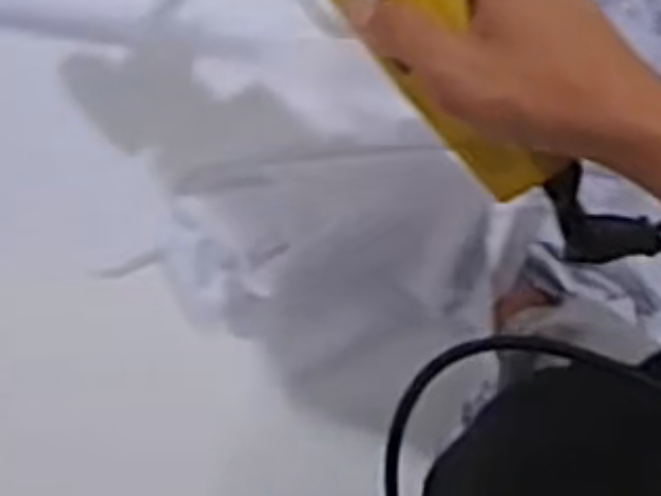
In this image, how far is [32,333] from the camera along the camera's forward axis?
726 mm

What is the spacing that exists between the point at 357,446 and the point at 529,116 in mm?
247

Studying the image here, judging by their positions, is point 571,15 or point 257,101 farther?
point 257,101

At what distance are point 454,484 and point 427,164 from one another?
20.5cm

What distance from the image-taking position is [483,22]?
55.4 cm

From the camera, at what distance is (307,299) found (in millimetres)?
691

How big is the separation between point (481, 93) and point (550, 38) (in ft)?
0.116

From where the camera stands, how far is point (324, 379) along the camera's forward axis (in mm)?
709

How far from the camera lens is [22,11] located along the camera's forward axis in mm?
743

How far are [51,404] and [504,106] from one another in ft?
1.044

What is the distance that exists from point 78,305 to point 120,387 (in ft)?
0.165

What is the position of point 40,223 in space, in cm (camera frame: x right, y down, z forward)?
(-15.8, -1.3, 72.3)

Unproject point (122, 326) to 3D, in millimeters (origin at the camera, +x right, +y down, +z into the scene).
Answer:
(-113, 43, 720)

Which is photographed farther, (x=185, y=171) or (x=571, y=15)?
(x=185, y=171)

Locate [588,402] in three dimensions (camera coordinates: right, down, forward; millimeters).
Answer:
(103, 62, 537)

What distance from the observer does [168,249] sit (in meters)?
0.712

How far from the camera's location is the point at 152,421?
0.712 m

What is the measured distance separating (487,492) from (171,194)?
26.5 centimetres

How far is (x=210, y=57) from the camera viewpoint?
0.722 metres

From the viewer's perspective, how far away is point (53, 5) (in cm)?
74.3
